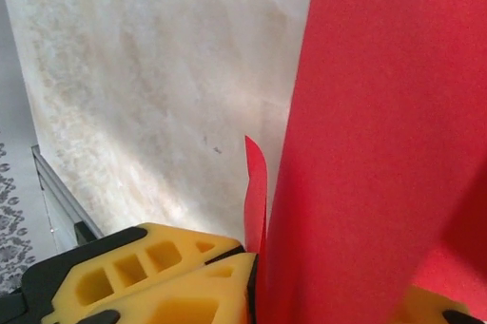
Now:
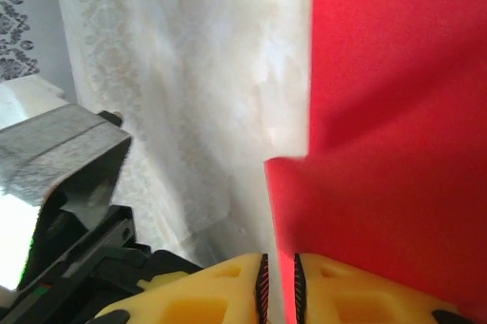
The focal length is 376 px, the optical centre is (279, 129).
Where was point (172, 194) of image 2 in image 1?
[145, 151]
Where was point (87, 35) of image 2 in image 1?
[42, 27]
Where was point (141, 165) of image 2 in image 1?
[109, 139]
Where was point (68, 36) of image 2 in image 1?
[17, 36]
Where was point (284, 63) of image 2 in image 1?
out of view
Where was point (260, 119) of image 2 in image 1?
[230, 38]
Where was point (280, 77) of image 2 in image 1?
out of view
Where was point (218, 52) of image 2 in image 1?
out of view
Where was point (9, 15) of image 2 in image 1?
out of view
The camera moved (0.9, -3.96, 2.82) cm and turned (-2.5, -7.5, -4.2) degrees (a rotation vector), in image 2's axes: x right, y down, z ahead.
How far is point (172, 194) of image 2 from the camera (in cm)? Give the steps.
Match in image 1: (145, 151)
Lens distortion: small
Without the rotation = (145, 151) rotated by (2.5, 7.5, 4.2) degrees = (198, 126)
Shift in y = 126 − 194 = -68 px
Pixels from centre = 126 − 129 = -3 px
Depth = (focal length × move down − pixels from centre × move ahead) ÷ shift = (376 × (-3.96) − (-3) × 2.82) ÷ (-68) = (-1488.96 − (-8.46)) ÷ (-68) = -1480.5 ÷ (-68) = 21.8 cm
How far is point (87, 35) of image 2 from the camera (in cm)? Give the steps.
Match in image 1: (42, 27)
Lens distortion: small
Without the rotation = (42, 27) rotated by (2.5, 7.5, 4.2) degrees = (111, 2)
Shift in y = 2 − 35 = -33 px
Pixels from centre = 2 − 129 = -127 px
Depth = (focal length × move down − pixels from centre × move ahead) ÷ shift = (376 × (-3.96) − (-127) × 2.82) ÷ (-33) = (-1488.96 − (-358.14)) ÷ (-33) = -1130.82 ÷ (-33) = 34.3 cm
